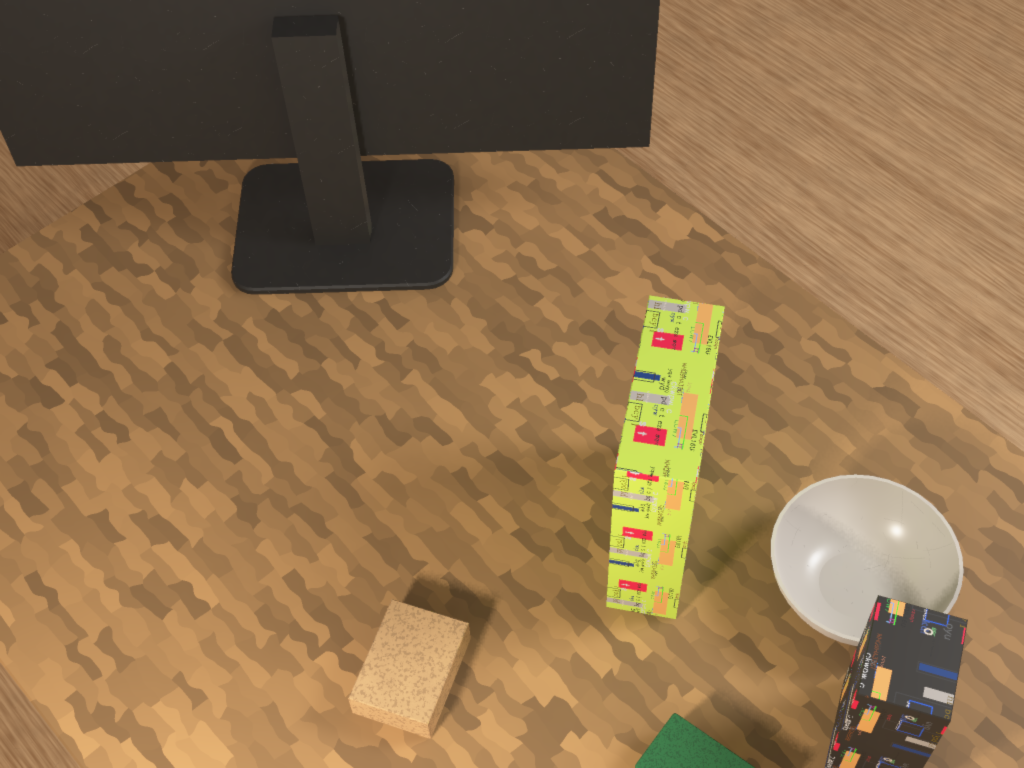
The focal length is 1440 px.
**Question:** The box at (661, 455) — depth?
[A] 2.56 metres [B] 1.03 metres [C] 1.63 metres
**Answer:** B

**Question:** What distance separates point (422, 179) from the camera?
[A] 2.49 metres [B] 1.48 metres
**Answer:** B

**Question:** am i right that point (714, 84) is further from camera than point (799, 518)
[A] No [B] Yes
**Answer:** B

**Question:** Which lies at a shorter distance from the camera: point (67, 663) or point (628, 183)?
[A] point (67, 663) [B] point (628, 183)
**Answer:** A

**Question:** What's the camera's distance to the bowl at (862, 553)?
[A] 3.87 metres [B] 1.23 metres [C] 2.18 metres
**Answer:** B

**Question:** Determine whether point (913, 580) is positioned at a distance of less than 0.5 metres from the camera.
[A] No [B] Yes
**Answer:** A

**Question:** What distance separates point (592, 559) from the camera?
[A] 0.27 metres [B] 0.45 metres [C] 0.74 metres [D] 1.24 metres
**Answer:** D

